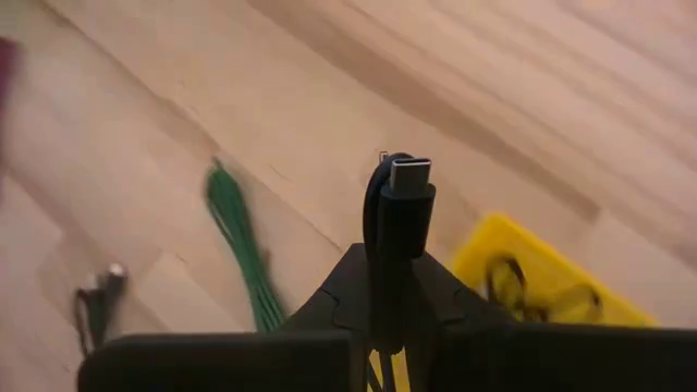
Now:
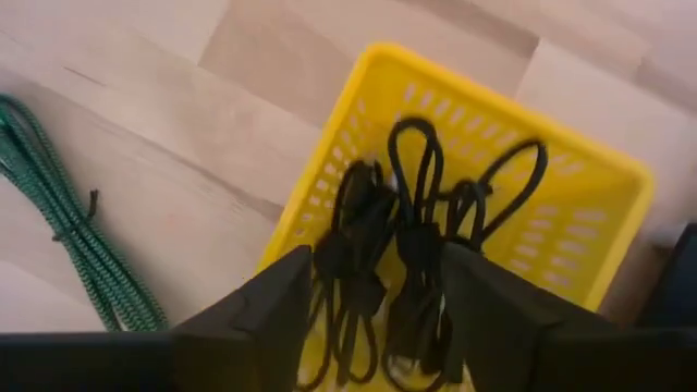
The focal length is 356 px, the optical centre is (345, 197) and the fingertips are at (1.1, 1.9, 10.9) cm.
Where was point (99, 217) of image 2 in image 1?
[267, 270]
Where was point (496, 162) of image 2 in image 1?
[562, 296]
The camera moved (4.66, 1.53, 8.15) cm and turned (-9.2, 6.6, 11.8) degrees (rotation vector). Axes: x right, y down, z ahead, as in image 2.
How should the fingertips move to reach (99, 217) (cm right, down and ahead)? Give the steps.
In image 1: (267, 270)
Lens distortion: small
With the camera's turn undone = (267, 270) rotated by (9.2, -6.6, -11.8) degrees = (236, 232)
Disparity in x = 236 − 99 = 137 px
Pixels from centre = 236 − 345 = -109 px
Depth = (focal length × move right − pixels from centre × move ahead) ÷ disparity = (356 × 4.66 − (-109) × 8.15) ÷ 137 = (1658.96 − (-888.35)) ÷ 137 = 2547.31 ÷ 137 = 18.6 cm
Right of the camera ≈ -13.0 cm
Down from the camera ≈ 1.0 cm
Offset = (right, down, depth) − fingertips = (-13.0, 1.0, 18.6) − (1.1, 1.9, 10.9) = (-14.1, -0.9, 7.7) cm
Between the fingers? no
